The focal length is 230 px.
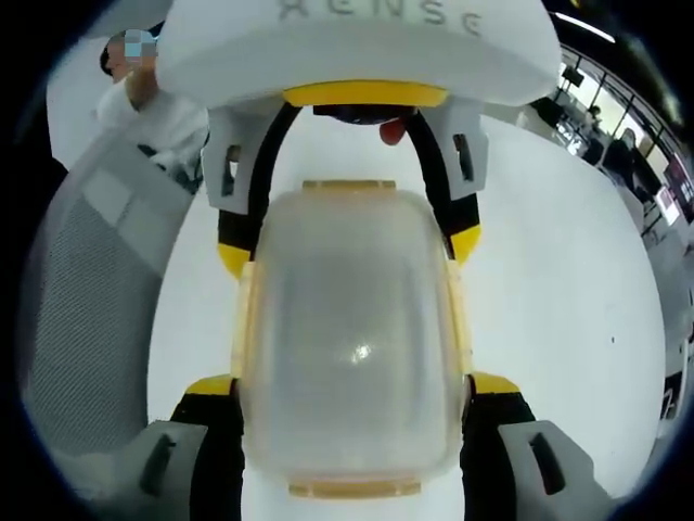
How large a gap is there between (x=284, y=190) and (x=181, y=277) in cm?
14.8

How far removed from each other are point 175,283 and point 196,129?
56.3 cm

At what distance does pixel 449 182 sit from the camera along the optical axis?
0.093m

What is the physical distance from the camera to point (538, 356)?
157 millimetres

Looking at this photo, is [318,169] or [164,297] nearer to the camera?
[164,297]

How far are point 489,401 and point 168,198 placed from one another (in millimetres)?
352

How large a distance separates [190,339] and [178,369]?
3.4cm

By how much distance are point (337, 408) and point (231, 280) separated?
5.63 inches

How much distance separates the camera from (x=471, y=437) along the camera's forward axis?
61mm

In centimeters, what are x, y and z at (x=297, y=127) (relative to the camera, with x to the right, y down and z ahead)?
(-8.3, -21.8, 30.3)

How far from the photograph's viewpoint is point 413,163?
0.860ft

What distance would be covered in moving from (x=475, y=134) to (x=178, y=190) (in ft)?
1.054

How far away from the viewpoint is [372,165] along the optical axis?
0.845 ft

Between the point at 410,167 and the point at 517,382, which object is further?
the point at 410,167

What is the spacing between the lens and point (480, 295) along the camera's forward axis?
18.6 centimetres

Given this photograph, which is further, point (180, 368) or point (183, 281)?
point (183, 281)

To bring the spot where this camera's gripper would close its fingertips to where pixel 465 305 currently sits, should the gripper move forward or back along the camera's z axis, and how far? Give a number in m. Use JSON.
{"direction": "forward", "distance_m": 0.055}

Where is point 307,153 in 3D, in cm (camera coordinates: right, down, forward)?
(-5.7, -14.8, 26.9)

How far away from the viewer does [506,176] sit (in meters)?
0.266

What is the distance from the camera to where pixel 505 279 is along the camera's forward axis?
0.193 m

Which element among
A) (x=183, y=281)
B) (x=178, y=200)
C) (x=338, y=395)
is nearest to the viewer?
(x=338, y=395)

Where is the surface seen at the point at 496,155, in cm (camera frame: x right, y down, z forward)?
(23.9, -18.5, 29.0)

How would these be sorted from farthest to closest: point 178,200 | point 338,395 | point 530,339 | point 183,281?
1. point 178,200
2. point 183,281
3. point 530,339
4. point 338,395

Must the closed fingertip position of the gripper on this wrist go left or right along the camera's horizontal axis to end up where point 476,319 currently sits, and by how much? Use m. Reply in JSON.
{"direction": "right", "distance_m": 0.099}

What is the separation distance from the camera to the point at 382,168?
0.255 m

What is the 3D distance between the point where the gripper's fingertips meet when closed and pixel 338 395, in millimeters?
37

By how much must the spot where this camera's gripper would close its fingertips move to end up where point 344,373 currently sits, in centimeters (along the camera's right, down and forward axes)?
(-1.6, 1.6, 1.5)
